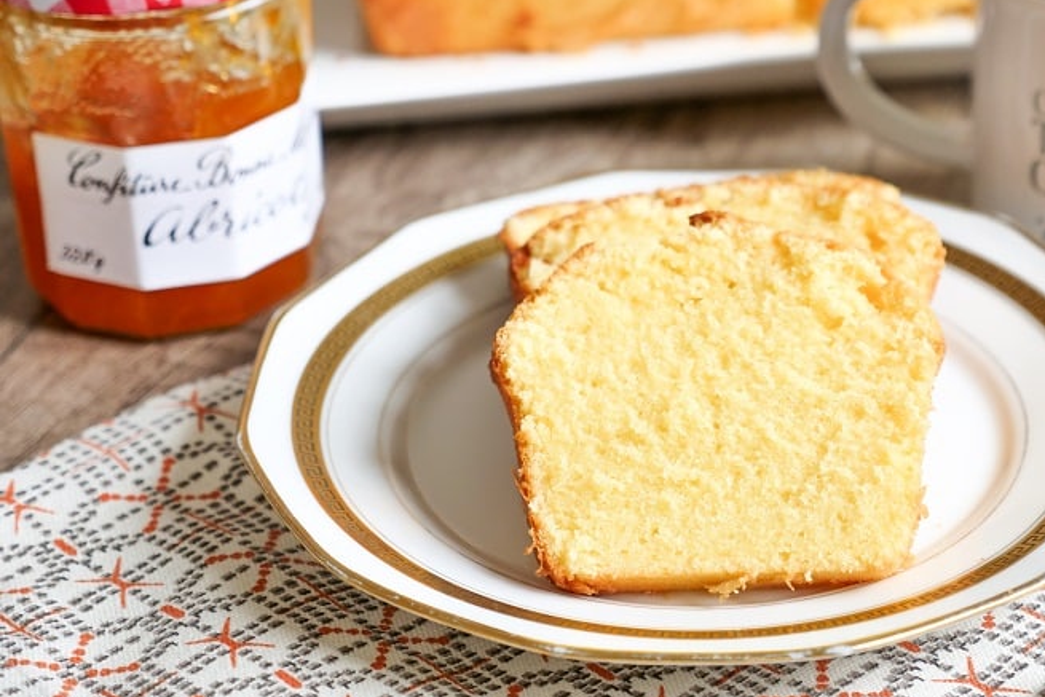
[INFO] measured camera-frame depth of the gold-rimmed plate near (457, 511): 21 inches.
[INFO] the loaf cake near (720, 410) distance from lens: 20 inches.
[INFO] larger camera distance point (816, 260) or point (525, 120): Point (525, 120).
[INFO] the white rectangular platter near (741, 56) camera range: 28 inches.
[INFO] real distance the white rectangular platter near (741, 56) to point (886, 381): 8 inches.
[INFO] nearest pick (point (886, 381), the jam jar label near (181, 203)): Point (886, 381).
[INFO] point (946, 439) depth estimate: 22 inches.
